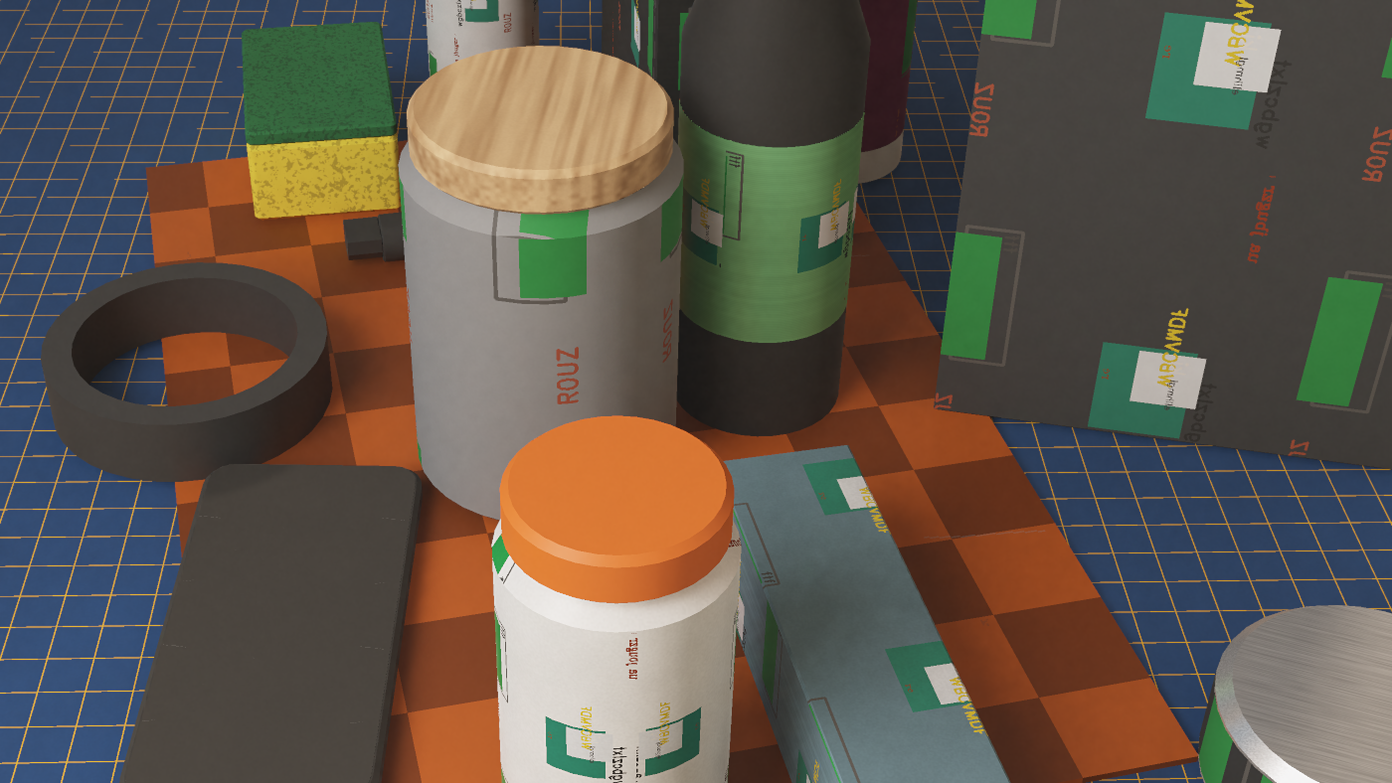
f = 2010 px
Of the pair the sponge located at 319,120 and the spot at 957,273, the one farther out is the sponge located at 319,120.
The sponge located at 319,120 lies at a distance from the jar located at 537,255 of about 0.230 m.
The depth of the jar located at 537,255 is 0.584 m.
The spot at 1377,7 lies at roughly 0.594 m from the camera.
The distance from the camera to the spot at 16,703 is 0.588 m.
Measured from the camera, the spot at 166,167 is 0.827 m away.
